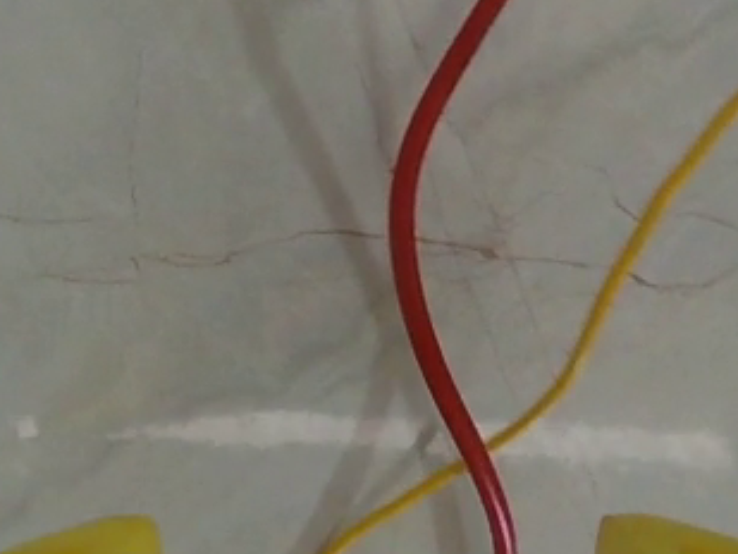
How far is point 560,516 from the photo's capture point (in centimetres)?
14.2

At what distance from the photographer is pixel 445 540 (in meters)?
0.140

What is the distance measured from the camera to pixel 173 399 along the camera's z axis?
0.415 feet

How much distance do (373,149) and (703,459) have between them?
0.070 meters

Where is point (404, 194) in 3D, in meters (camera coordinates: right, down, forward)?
(0.005, -0.011, 0.121)

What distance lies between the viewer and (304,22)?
115 millimetres

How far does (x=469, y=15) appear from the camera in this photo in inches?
4.63

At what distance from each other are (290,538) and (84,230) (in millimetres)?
52

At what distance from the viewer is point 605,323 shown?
0.134 meters

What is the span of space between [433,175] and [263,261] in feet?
0.082

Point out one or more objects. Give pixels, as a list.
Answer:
- crossed red cable [404,197]

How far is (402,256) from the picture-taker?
0.404 feet

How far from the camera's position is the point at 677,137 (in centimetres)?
12.7

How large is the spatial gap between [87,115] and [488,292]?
5.7 centimetres

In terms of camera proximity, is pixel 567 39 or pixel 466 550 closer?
pixel 567 39

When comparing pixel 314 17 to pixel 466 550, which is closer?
pixel 314 17

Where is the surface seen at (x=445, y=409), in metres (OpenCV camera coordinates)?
(0.011, 0.018, 0.132)

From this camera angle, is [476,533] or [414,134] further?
[476,533]
